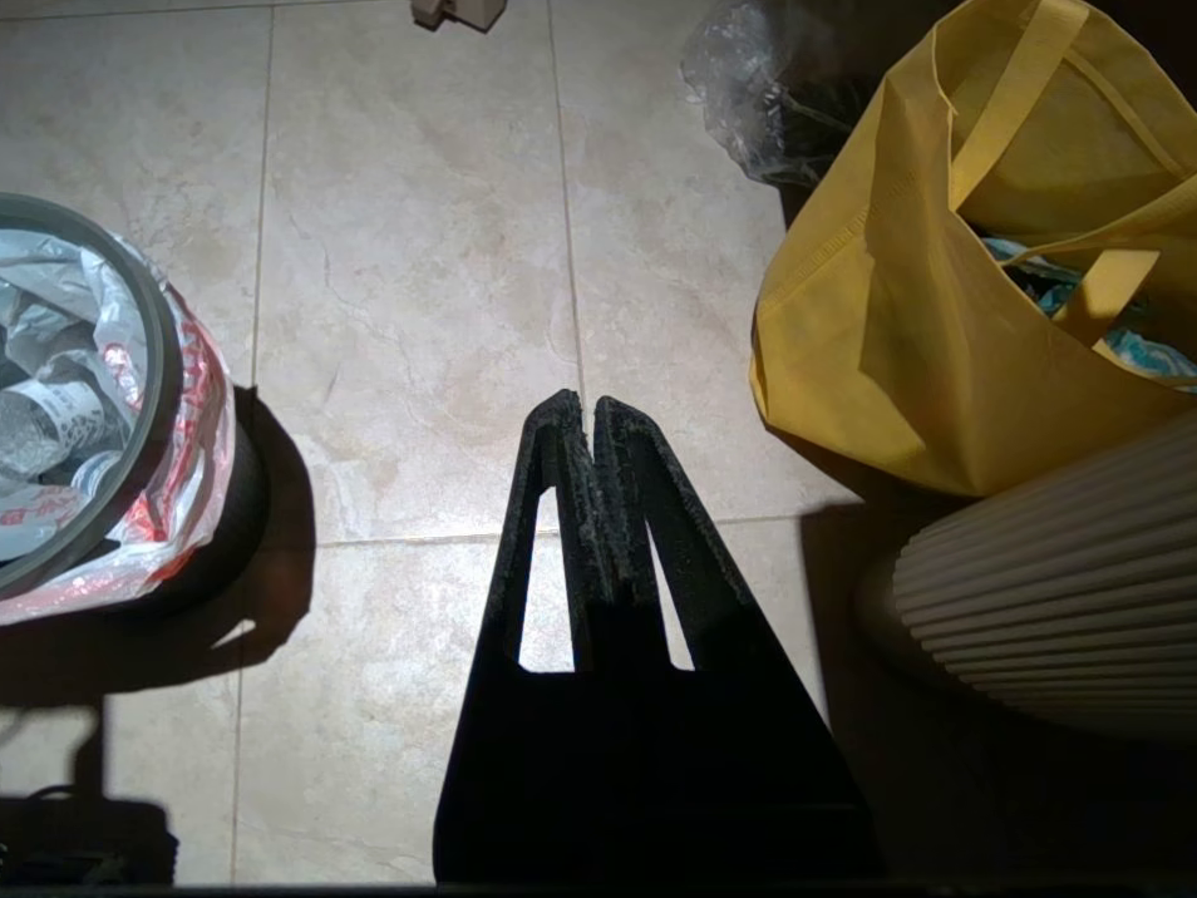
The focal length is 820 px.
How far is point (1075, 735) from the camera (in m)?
0.650
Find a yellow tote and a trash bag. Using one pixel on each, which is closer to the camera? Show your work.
Yellow tote: at (1029, 138), depth ≈ 48.6 cm
Trash bag: at (789, 59), depth ≈ 74.7 cm
Depths: 48.6 < 74.7
Closer to the camera: yellow tote
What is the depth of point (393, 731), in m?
0.664
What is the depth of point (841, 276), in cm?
60.3
